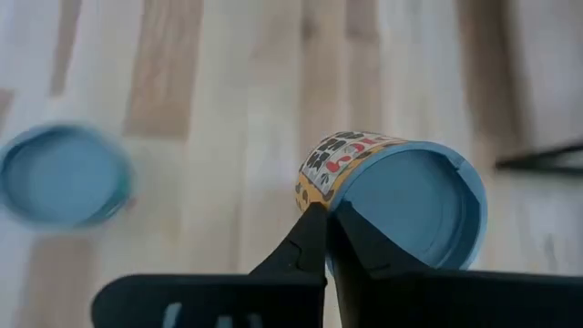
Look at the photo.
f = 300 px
Question: From the camera, how far is the spot at x=73, y=179 in metres? Digits only.
Answer: 0.182

Question: Check if the spot at x=56, y=81 is closer to camera than the spot at x=394, y=234.
Answer: no

Question: please estimate depth for the spot at x=414, y=132
Use metres. Digits only.
Answer: 0.271

Question: Compared with the spot at x=393, y=216, is the spot at x=69, y=231 closer to the camera?
Answer: no

Question: Does the spot at x=373, y=60 fall at a range of less than 0.46 m from the camera?
Answer: yes

Question: How distant is the spot at x=414, y=132 from the spot at x=373, y=60 in metres? Digits only.
Answer: 0.079

Question: Please estimate how far the spot at x=393, y=216 lies from the spot at x=69, y=231. Use metres. Digits only.
Answer: 0.209

